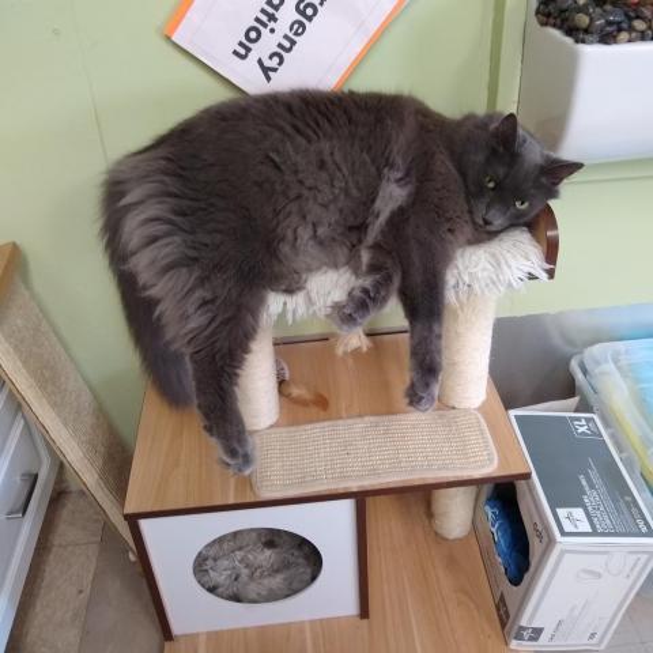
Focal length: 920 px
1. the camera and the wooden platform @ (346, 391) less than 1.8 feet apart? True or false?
false
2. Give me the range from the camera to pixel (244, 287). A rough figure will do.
4 feet
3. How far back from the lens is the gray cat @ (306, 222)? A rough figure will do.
4 feet
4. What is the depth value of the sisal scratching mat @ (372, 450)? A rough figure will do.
4 feet
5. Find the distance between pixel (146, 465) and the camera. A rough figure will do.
4 feet
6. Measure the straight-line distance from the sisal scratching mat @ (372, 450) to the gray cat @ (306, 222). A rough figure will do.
1 foot
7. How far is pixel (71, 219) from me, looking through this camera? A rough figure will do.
5 feet
